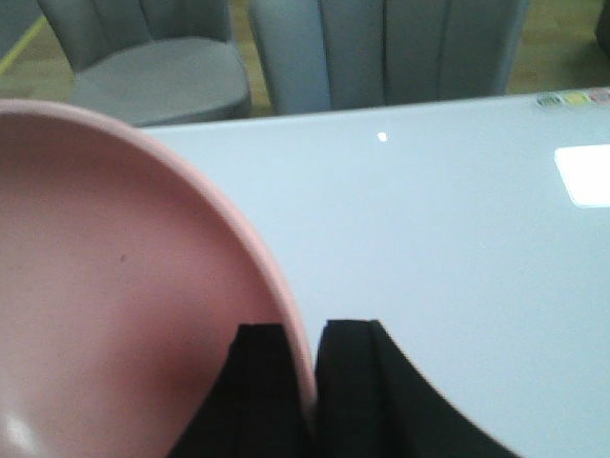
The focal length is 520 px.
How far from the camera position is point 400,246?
495mm

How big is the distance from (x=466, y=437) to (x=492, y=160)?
52.6 cm

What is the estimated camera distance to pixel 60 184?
136 millimetres

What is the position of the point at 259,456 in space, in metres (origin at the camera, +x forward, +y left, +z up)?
(0.077, 0.007, -0.033)

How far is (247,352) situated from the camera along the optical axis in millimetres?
101

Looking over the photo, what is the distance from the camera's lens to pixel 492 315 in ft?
1.426

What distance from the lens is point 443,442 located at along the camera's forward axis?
7.4 cm

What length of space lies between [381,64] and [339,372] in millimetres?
1077

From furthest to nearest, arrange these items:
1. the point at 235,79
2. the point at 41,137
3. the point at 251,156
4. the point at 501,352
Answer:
the point at 235,79
the point at 251,156
the point at 501,352
the point at 41,137

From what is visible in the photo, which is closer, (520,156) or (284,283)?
(284,283)

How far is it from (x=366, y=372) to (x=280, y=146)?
1.763 feet

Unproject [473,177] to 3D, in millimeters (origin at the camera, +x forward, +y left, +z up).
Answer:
(546, -177, 54)

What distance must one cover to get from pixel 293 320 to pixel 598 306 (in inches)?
16.13

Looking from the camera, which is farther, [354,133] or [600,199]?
[354,133]

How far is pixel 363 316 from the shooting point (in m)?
0.447

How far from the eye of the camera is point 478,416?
1.250ft

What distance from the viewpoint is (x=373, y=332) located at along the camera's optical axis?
11.0 centimetres

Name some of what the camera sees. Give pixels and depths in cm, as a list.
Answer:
- pink bowl (92, 285): 15.4 cm
